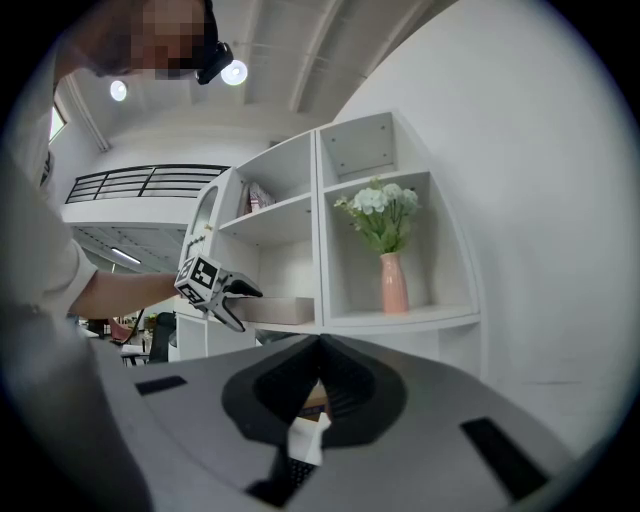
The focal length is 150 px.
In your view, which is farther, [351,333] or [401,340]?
[401,340]

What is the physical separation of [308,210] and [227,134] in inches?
165.68

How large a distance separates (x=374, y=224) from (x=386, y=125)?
41.5 centimetres

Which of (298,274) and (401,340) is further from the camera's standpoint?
(298,274)

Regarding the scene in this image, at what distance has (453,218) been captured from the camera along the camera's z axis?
8.84 inches

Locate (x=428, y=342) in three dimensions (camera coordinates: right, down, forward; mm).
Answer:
(337, 272, 374)

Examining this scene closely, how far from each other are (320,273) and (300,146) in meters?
0.517

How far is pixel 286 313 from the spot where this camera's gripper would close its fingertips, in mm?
220

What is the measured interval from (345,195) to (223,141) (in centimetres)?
406.0

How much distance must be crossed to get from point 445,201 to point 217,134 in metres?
4.532

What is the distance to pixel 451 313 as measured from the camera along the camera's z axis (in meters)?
0.191

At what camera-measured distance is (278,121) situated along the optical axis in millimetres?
3049

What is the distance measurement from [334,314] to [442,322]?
0.636ft

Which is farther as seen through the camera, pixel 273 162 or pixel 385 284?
pixel 273 162

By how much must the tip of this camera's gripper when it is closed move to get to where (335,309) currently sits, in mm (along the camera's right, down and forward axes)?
(37, 59, 194)

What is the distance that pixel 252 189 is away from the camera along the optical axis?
0.596 m

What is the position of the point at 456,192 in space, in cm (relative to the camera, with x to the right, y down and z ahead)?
(48.3, -22.6, 40.6)

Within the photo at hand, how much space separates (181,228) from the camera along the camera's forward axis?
177.4 centimetres

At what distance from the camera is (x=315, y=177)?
37.6 centimetres

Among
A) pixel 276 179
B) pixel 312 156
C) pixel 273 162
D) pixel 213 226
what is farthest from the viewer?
pixel 276 179

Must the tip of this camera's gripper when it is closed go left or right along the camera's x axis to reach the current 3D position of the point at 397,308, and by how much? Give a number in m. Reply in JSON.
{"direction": "right", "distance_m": 0.163}

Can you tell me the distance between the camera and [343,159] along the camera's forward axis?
56.4 cm

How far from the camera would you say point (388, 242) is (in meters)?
0.306

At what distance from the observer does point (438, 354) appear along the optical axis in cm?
34.1

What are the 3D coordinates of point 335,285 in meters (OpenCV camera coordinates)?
(0.032, 0.065, 0.324)

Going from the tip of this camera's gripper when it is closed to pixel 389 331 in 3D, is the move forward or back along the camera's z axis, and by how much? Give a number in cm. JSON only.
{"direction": "forward", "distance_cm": 11.1}

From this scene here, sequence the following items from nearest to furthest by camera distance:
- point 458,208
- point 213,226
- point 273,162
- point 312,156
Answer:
point 458,208 → point 312,156 → point 213,226 → point 273,162
